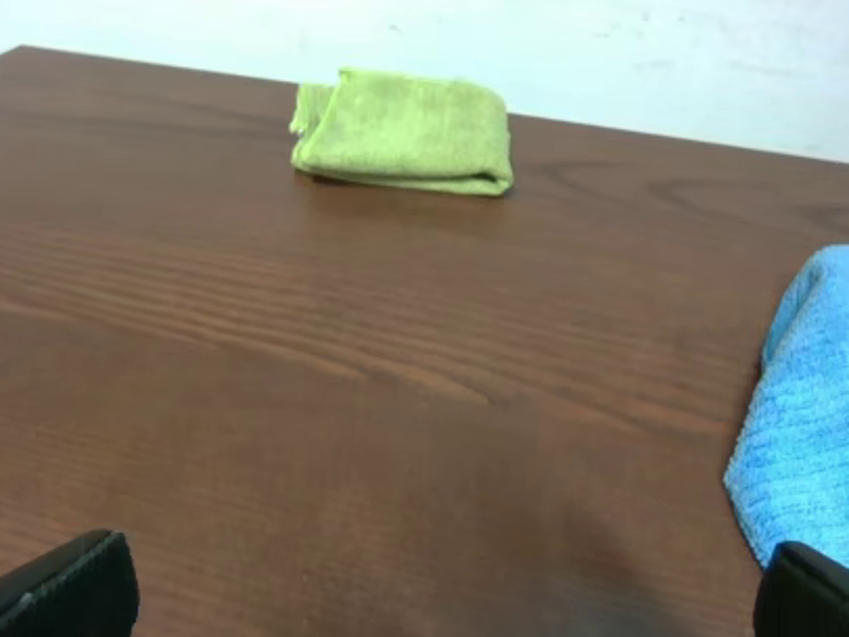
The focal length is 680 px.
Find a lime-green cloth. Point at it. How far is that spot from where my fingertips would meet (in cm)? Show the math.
Where the fingertips would meet: at (434, 571), depth ≈ 9.5 cm
Lime-green cloth: at (398, 130), depth ≈ 47.3 cm
Ahead = object depth - fingertip depth = 47.3 - 9.5 = 37.8 cm
Right of the fingertips ≈ -2.9 cm
Down from the fingertips ≈ -17.4 cm
Distance = √(ahead² + right² + down²) = √(37.8² + (-2.9)² + (-17.4)²) = 41.7 cm
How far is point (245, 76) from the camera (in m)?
0.620
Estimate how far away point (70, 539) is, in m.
0.256
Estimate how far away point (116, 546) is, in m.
0.092
